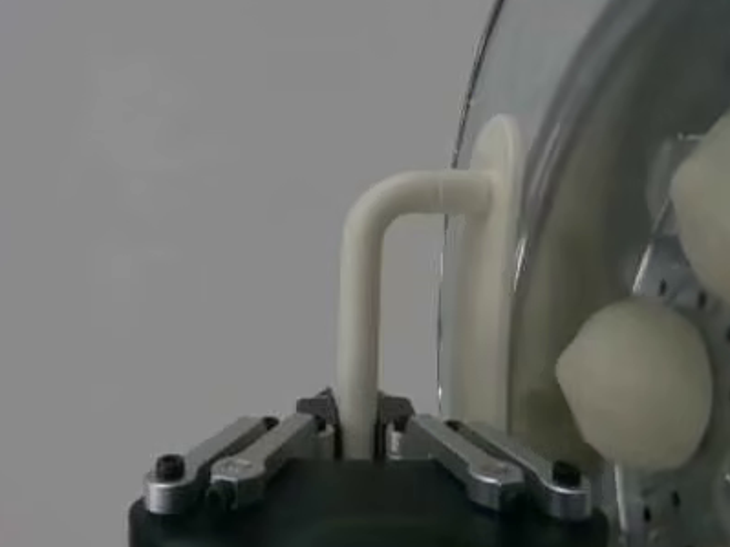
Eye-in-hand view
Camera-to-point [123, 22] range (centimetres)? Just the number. 46.6
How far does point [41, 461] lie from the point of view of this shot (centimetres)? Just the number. 52.5
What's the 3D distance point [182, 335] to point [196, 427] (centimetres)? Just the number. 8.3
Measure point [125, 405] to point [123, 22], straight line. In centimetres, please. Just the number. 32.2
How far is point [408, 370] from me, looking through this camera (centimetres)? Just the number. 53.2
